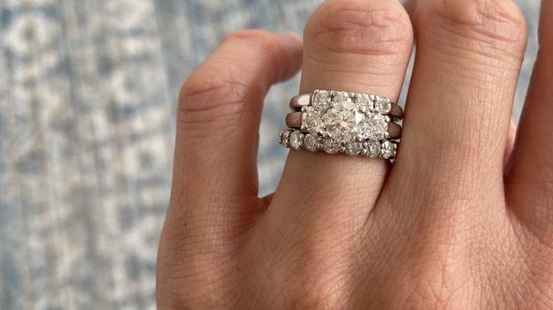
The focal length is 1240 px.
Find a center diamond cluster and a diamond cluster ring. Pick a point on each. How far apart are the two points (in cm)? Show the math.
Center diamond cluster: pixel (346, 117), depth ≈ 21.2 cm
Diamond cluster ring: pixel (343, 124), depth ≈ 21.2 cm
Difference in the image plane ≈ 0.1 cm
Depth difference = 21.2 - 21.2 = 0.0 cm
Straight-line distance = sqrt(difference in the image plane^2 + depth difference^2) = sqrt(0.1^2 + 0.0^2) = 0.1 cm
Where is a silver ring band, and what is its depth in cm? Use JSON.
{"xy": [338, 147], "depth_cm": 21.3}
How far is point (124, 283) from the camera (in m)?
0.275
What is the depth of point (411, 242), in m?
0.214
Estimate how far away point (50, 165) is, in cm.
28.1
